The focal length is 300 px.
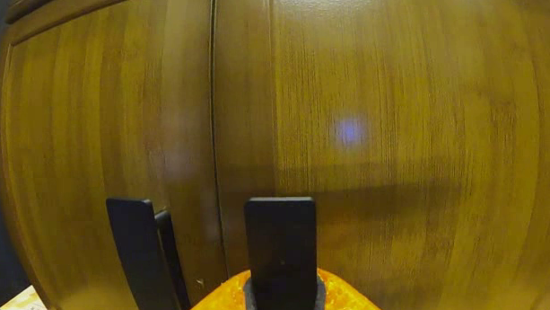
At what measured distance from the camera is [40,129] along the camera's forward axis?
0.617 feet

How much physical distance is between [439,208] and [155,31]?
0.210 metres

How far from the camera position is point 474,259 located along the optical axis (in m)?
0.138

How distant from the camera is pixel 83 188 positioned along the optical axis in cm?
18.4

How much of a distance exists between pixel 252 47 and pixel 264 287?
134 mm

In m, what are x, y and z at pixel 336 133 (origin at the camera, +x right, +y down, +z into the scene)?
(0.031, -0.012, 0.143)

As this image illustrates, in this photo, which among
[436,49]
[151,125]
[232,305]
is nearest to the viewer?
[232,305]

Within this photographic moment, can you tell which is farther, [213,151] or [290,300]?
[213,151]

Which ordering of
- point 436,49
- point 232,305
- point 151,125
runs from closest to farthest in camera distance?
point 232,305 < point 436,49 < point 151,125

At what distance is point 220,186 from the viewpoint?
0.157m

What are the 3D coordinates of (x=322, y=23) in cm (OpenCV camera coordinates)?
(2.5, -7.9, 13.6)

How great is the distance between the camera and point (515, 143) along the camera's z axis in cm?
12.5

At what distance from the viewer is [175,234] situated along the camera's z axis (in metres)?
0.167

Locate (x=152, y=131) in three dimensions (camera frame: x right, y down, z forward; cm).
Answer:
(-7.6, -1.6, 16.6)

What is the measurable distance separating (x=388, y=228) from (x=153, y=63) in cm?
17.9

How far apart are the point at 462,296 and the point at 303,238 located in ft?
0.451

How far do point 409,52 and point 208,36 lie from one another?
11.1cm

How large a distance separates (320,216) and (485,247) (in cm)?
11.1

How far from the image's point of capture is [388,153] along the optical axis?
0.459 ft

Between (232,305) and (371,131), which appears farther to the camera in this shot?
(371,131)

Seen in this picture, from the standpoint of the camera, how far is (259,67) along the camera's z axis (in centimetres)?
14.5

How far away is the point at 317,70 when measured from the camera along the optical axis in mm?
140

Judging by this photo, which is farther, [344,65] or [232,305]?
[344,65]
